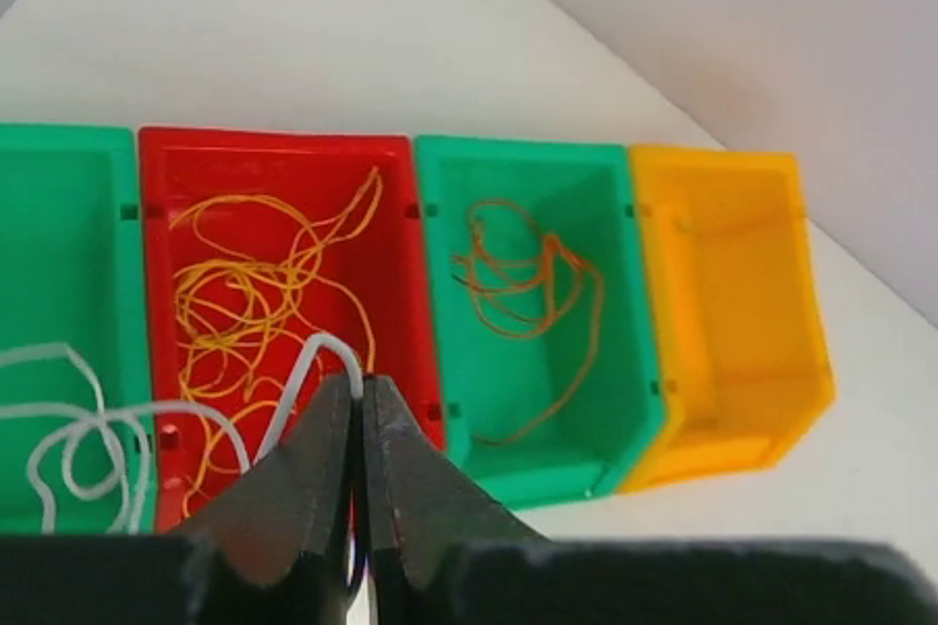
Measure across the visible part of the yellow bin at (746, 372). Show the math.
Actual size ≈ 17.5 cm
Edges: (727, 470), (733, 154)
Size in the image = √((733 - 727)² + (470 - 154)²) = 316 px
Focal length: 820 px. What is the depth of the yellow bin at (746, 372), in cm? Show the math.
Depth = focal length × actual size / size in the image = 820 × 17.5 / 316 = 45.4 cm
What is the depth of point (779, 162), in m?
0.449
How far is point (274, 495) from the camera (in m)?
0.089
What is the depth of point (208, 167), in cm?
34.5
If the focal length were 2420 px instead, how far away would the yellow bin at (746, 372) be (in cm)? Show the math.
Depth = focal length × actual size / size in the image = 2420 × 17.5 / 316 = 134.0 cm
